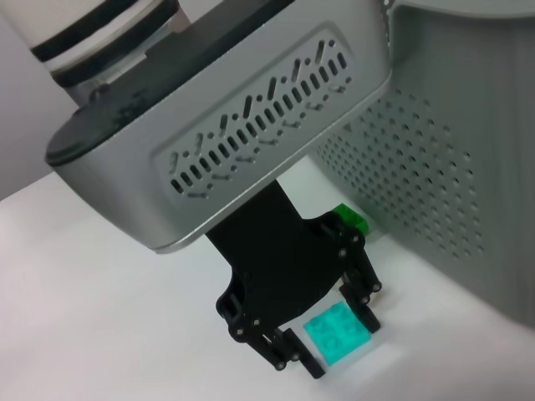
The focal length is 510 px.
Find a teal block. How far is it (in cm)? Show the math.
Position in the image: (337, 332)
Edges: (324, 312), (351, 352)
Span in the image = √((351 − 324)² + (352 − 312)²) = 48 px
Real span ≈ 2.8 cm
Distance from the camera = focal length × real span / span in the image = 510 × 2.8 / 48 = 29.8 cm
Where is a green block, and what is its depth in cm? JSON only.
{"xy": [352, 217], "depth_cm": 38.2}
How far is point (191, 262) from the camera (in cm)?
43.5
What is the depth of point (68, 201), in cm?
60.3
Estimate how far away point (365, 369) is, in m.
0.300
